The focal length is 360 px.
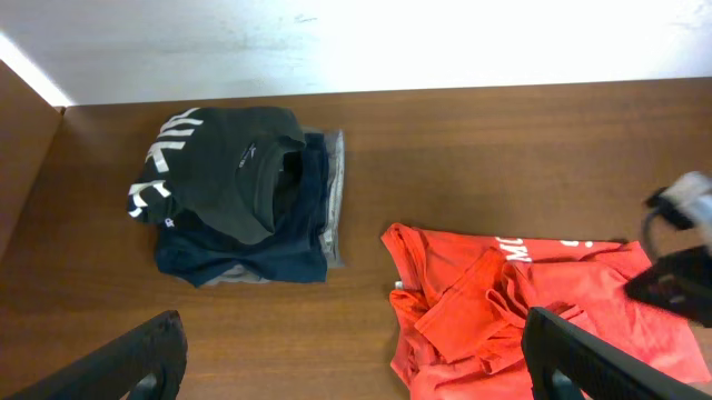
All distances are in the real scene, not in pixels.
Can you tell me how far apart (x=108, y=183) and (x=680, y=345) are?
0.955 m

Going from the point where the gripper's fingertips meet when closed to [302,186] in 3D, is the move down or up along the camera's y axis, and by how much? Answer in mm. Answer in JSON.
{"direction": "up", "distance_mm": 57}

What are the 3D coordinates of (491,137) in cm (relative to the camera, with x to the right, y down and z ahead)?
(25.8, -12.2, 69.5)

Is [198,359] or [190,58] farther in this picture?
[190,58]

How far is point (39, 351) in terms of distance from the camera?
0.521 metres

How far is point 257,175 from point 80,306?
14.18 inches

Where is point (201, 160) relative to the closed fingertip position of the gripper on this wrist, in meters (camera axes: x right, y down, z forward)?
(-0.205, -0.087, 0.383)

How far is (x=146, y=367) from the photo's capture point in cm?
7.8

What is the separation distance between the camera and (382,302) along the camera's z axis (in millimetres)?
549

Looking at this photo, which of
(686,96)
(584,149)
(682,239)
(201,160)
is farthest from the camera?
(686,96)

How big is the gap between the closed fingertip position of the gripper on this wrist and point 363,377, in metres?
0.459

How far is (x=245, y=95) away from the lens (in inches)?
29.44

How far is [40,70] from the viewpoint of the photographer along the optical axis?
666mm

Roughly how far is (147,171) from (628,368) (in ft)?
1.698

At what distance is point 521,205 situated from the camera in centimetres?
62.5

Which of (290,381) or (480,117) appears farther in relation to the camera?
(480,117)

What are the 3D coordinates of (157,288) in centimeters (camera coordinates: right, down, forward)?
(-31.3, 13.8, 56.3)

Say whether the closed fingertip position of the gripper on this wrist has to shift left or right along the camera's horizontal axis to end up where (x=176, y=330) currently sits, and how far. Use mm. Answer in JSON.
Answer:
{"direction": "left", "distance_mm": 45}

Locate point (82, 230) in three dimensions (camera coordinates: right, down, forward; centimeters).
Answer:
(-46.8, 5.1, 61.0)

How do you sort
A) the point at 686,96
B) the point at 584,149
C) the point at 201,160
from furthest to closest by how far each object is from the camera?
the point at 686,96 > the point at 584,149 > the point at 201,160

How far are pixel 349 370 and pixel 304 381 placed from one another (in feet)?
0.213

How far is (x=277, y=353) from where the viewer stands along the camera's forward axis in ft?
1.696

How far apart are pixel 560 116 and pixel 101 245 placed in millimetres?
876

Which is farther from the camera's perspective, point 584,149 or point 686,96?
point 686,96

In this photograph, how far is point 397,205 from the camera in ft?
2.059

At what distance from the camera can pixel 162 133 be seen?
0.520m

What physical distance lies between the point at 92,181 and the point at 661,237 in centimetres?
99.7
